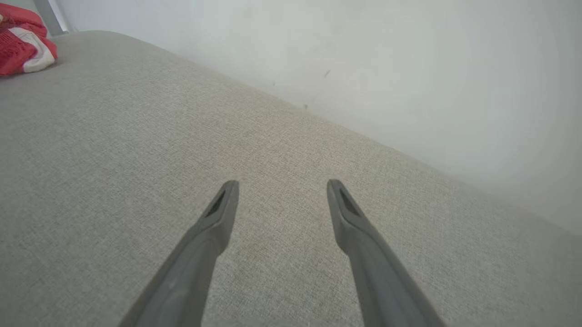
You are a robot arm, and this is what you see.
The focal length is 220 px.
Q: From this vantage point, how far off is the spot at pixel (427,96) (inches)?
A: 14.9
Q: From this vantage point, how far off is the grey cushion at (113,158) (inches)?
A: 8.0
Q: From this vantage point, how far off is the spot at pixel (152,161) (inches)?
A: 8.2
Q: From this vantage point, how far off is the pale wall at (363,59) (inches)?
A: 15.6
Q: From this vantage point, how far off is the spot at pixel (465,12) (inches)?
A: 11.6
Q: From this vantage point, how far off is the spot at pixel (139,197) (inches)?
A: 7.1
